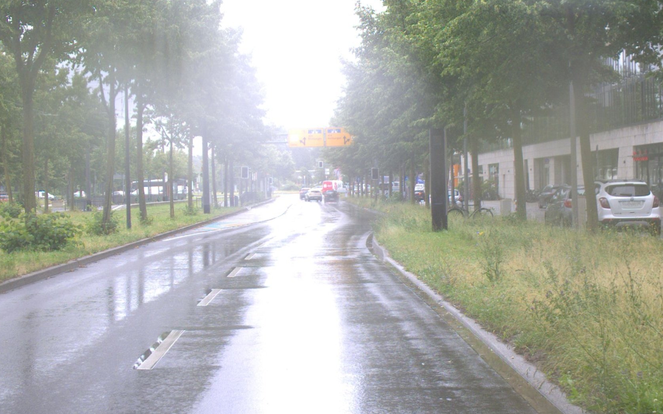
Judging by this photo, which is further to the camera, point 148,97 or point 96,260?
point 148,97

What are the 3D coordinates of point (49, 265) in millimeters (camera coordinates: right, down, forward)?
(-4711, 971, 22720)

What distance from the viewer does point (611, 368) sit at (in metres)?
9.41

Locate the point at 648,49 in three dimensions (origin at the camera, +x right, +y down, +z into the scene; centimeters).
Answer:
(698, -344, 3006)

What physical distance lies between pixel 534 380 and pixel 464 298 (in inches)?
238

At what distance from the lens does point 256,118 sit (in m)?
79.9

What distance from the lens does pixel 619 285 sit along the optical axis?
1321 centimetres

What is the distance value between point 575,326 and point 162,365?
3409 mm

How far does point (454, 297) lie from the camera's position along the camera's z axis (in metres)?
17.5

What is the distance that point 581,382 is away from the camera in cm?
997

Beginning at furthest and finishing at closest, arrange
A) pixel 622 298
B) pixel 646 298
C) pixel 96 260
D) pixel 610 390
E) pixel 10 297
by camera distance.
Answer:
1. pixel 96 260
2. pixel 10 297
3. pixel 622 298
4. pixel 646 298
5. pixel 610 390

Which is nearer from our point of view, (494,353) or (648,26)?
(494,353)

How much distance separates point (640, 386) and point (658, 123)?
2753 inches

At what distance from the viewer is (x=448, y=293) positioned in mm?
18260

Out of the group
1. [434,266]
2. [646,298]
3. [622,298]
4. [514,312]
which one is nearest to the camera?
[646,298]

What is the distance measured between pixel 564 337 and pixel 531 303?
6.99 feet

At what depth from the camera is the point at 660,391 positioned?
8.50m

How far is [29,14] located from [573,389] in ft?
64.2

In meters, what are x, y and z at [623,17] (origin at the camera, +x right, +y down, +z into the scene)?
(5.87, -3.79, 27.47)

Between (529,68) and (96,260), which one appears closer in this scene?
(96,260)

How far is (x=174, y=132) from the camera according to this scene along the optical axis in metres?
59.7

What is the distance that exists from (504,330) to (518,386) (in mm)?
560

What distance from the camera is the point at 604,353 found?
10.1 meters
